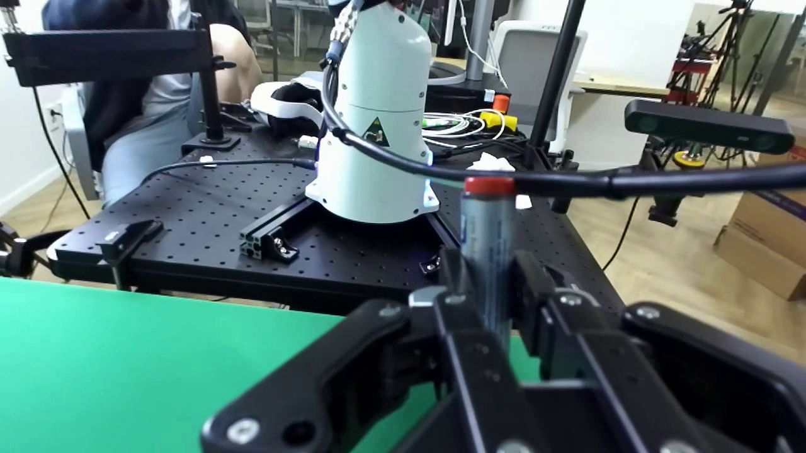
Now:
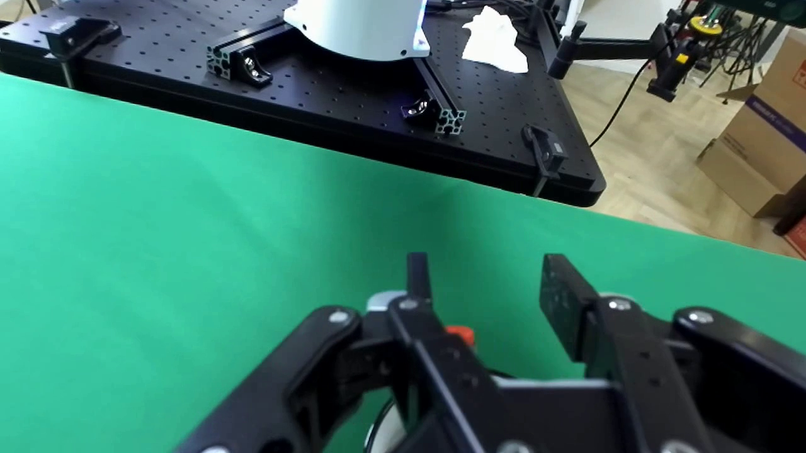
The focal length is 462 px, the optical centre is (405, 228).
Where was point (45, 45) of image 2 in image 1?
[98, 252]
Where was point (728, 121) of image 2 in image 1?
[734, 206]
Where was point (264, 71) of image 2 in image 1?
[291, 246]
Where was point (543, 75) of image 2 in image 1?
[547, 209]
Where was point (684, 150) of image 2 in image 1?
[699, 240]
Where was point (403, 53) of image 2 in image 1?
[415, 211]
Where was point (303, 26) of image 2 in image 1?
[323, 200]
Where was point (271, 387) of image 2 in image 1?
on the gripper
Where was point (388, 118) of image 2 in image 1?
[409, 276]
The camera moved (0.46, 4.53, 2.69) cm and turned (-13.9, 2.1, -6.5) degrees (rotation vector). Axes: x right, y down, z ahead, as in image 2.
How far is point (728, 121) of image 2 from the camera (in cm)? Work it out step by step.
Match in image 1: (734, 206)
Lens distortion: small
With the camera's turn undone = (734, 206) rotated by (13.9, -2.1, 6.5) degrees = (726, 130)
Disparity in y = 130 − 121 = 9 px, too small to triangulate
Depth by eye ≈ 300.9 cm
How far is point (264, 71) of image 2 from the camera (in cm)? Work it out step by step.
Match in image 1: (291, 246)
Lens distortion: small
With the camera's turn undone = (291, 246) rotated by (13.9, -2.1, 6.5) degrees = (275, 118)
Disparity in y = 118 − 71 = 47 px
Pixels from centre = 118 − 228 = -110 px
Depth = (focal length × move down − pixels from centre × move ahead) ÷ disparity = (462 × 4.53 − (-110) × 2.69) ÷ 47 = (2092.86 − (-295.9)) ÷ 47 = 2388.76 ÷ 47 = 50.8 cm
